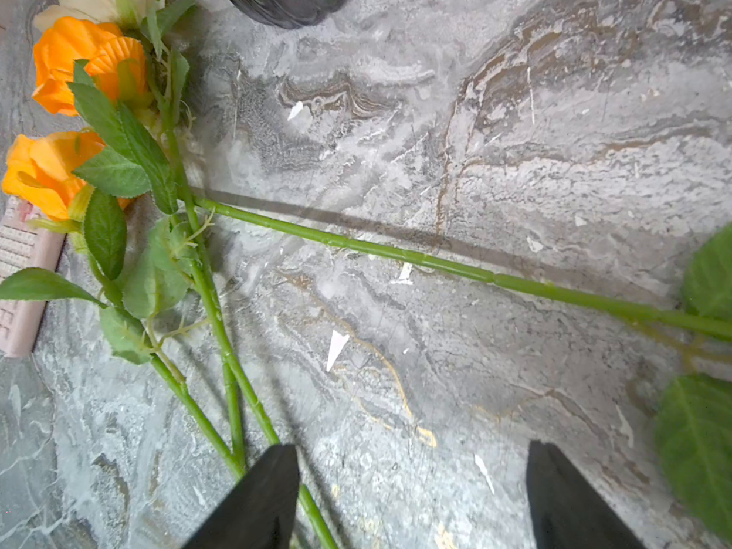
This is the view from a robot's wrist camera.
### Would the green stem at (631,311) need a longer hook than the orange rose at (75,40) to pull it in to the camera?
No.

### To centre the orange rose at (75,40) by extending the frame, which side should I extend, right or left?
Left.

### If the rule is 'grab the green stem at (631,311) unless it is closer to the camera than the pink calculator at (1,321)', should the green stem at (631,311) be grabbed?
No.

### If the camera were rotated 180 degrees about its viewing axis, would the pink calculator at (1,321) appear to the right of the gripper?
Yes.

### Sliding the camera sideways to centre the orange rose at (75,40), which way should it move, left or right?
Left.

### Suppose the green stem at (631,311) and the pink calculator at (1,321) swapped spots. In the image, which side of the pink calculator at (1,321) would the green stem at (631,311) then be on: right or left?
Left.

